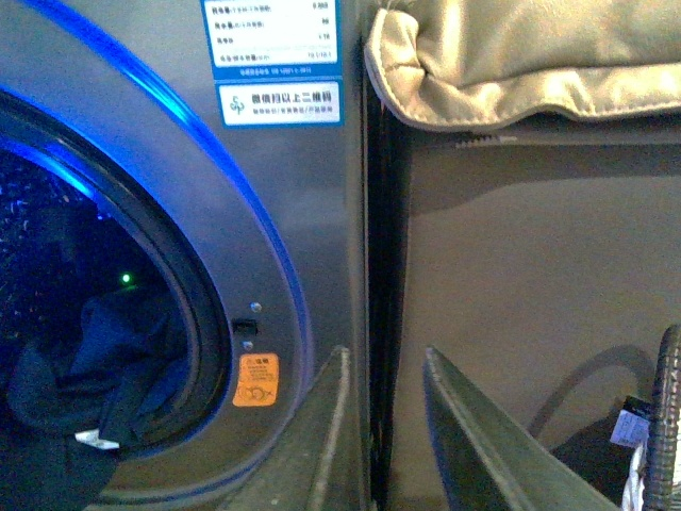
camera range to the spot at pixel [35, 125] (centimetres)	23.7
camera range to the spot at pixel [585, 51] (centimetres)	20.8
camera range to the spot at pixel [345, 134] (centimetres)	22.5
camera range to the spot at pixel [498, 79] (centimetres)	21.2
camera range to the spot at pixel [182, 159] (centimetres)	24.0
